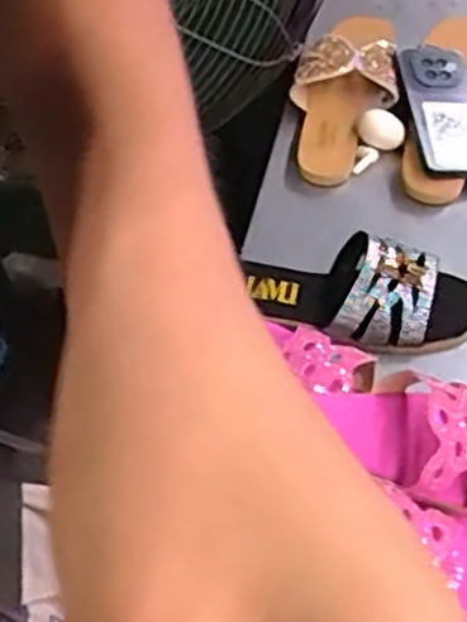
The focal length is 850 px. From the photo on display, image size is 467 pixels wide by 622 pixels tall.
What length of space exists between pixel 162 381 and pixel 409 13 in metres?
0.924

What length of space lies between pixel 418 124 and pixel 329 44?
0.149m

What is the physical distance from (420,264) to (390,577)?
23.49 inches

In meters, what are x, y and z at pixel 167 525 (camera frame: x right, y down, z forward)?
(-0.011, 0.036, 0.150)

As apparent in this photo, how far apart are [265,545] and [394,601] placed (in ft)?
0.076

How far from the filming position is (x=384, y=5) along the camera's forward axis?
0.994 m

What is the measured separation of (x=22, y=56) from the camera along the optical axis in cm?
28.3

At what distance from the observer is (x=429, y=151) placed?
81.0cm

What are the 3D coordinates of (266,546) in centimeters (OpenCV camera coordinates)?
(0.6, 3.9, 14.7)

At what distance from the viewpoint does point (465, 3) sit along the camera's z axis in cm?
97.1

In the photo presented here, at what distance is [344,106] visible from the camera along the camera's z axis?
85.8 cm

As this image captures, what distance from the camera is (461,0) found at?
97.4cm

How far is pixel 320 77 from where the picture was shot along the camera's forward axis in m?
0.876

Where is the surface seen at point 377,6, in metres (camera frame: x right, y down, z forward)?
(0.176, -0.372, 0.998)

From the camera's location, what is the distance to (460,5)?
968 mm

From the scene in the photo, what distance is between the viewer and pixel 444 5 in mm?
971
